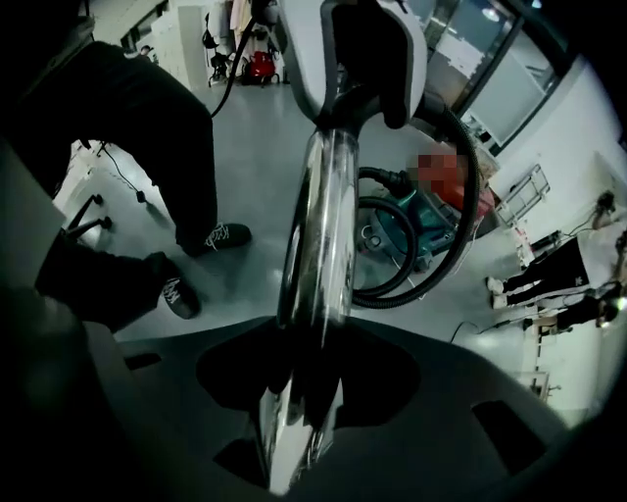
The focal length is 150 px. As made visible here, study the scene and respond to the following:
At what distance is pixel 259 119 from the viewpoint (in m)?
0.99

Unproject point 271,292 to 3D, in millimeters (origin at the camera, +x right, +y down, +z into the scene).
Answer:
(-134, 170, 514)

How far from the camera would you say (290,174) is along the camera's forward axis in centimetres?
75.6

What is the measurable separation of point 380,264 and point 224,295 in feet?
2.12

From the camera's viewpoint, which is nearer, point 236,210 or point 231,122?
point 236,210

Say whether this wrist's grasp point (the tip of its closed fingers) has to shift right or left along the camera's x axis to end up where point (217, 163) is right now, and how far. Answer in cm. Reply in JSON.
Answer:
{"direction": "left", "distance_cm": 53.2}

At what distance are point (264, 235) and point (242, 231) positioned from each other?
3.64 inches

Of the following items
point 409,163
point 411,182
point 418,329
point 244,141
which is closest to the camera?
point 411,182

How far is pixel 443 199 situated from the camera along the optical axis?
1.075ft

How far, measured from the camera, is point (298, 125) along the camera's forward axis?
1.00 meters

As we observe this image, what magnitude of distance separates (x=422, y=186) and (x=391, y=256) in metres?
0.35

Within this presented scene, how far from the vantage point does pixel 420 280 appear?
2.023 feet

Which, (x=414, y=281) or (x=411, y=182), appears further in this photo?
(x=414, y=281)

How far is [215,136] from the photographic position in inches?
32.66

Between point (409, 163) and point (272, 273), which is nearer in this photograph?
point (272, 273)

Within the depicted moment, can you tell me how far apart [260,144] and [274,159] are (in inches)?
7.75

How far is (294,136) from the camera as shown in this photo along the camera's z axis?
0.92m

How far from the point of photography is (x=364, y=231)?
2.170ft

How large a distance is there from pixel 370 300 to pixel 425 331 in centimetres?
41.7

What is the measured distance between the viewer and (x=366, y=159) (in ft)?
3.12

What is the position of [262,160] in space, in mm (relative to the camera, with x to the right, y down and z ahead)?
(-273, -497, 773)

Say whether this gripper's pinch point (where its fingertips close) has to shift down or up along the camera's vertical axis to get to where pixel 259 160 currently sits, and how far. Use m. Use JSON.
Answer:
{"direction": "up", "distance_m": 0.550}

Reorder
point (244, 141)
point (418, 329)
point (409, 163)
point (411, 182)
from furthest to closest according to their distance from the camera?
point (409, 163), point (244, 141), point (418, 329), point (411, 182)

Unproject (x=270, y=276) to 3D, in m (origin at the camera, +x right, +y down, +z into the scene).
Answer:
(-0.142, 0.116, 0.534)

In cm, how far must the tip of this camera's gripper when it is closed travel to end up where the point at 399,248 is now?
57.1

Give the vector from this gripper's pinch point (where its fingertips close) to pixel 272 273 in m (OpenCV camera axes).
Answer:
(-0.129, 0.050, 0.435)

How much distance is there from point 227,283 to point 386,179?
0.67 m
